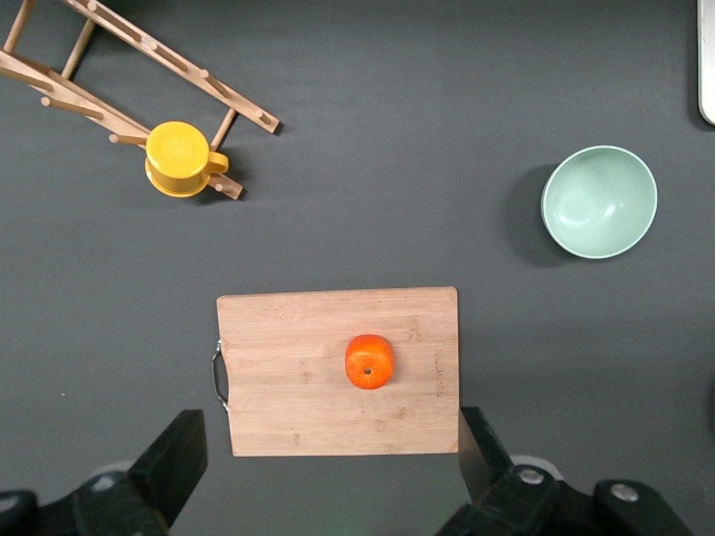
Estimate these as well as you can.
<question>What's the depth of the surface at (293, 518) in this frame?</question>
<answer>65 cm.</answer>
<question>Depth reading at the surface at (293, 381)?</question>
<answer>61 cm.</answer>
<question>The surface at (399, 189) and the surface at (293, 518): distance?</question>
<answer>52 cm.</answer>
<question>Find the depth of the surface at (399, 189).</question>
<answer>58 cm.</answer>
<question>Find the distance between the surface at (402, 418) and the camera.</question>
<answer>61 cm.</answer>
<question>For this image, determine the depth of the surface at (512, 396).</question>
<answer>61 cm.</answer>
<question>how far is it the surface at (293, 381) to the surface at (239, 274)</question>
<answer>17 cm.</answer>
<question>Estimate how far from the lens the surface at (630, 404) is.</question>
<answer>60 cm.</answer>
